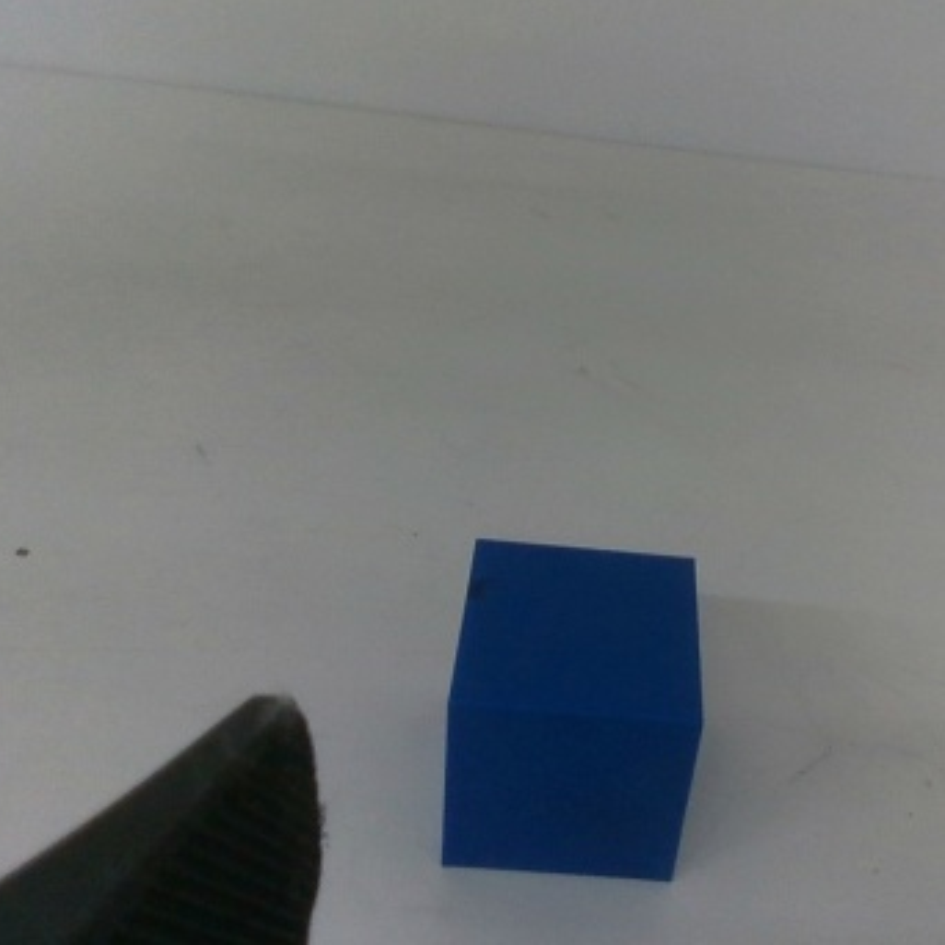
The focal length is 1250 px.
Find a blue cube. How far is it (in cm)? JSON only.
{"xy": [573, 703], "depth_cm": 23.9}
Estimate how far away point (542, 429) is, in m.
0.409
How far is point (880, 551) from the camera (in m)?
0.374
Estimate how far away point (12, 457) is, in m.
0.367
